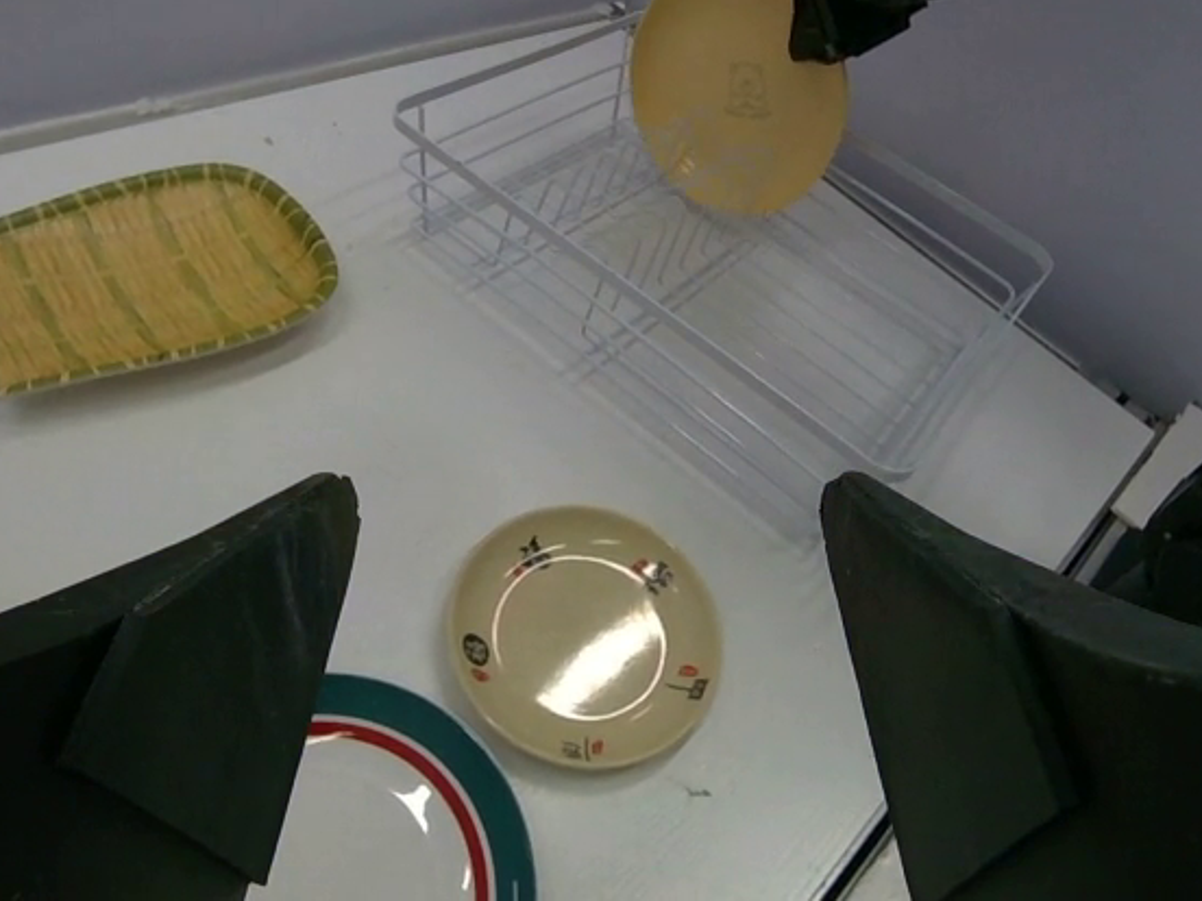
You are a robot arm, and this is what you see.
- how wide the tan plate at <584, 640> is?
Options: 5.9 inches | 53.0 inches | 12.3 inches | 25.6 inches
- 5.9 inches
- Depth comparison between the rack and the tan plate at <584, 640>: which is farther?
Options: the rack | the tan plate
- the rack
